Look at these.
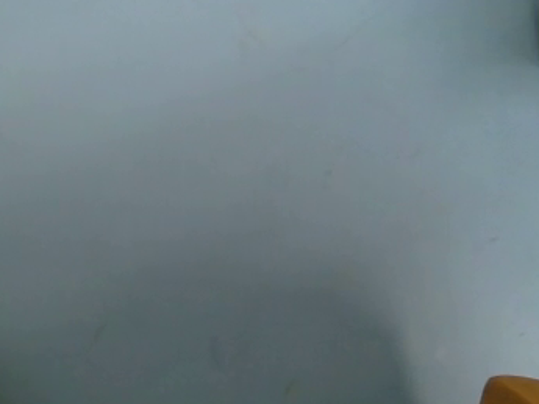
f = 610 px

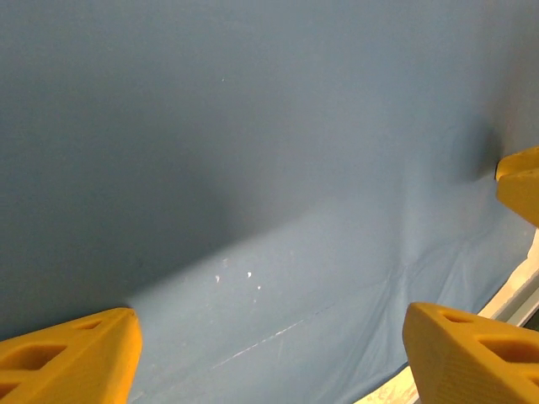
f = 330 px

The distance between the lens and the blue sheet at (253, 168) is 0.106 m.
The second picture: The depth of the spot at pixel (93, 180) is 0.079 m.
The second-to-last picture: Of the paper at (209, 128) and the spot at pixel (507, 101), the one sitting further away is the spot at pixel (507, 101).
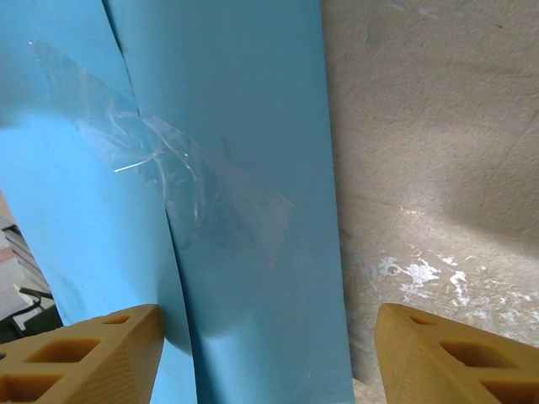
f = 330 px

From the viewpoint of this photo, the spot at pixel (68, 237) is 0.121 m away.
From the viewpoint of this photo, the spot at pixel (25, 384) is 0.060 m away.
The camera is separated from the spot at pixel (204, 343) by 0.099 m.
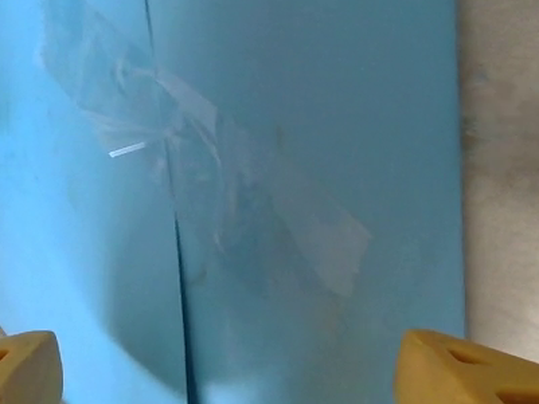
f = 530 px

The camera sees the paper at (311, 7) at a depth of 0.078 m.
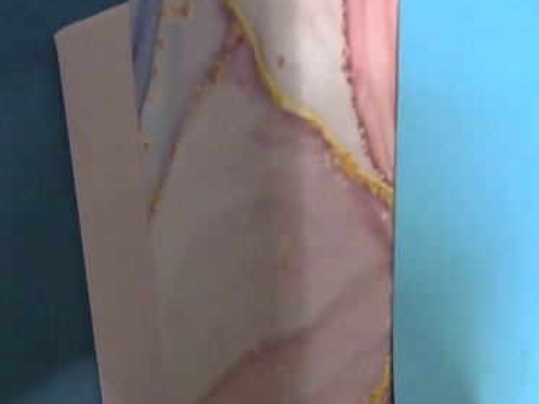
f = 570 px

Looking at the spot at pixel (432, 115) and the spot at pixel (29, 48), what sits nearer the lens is the spot at pixel (432, 115).
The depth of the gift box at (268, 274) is 0.057 m.
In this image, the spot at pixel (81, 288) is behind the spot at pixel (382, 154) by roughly 0.054 m.
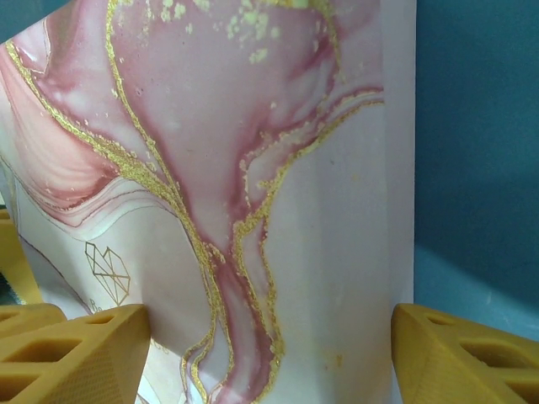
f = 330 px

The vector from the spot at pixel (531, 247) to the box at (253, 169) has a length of 0.089 m.
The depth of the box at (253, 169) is 0.050 m.
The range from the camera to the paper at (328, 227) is 0.052 m.
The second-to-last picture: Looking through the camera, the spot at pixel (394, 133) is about 0.062 m away.
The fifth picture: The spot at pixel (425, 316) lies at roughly 0.069 m from the camera.
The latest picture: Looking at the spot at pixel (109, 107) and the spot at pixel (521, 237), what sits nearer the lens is the spot at pixel (109, 107).
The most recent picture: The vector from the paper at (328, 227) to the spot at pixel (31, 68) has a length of 0.085 m.
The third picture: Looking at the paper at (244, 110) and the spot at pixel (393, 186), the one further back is the spot at pixel (393, 186).
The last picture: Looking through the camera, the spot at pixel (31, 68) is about 0.084 m away.
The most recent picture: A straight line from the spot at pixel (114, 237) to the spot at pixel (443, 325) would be 0.085 m long.
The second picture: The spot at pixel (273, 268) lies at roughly 0.122 m from the camera.
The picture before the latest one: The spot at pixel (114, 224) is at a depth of 0.099 m.
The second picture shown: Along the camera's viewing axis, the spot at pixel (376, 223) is 0.154 m out.
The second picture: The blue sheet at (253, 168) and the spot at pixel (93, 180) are 0.046 m apart.
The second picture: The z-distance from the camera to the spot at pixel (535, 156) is 0.206 m.
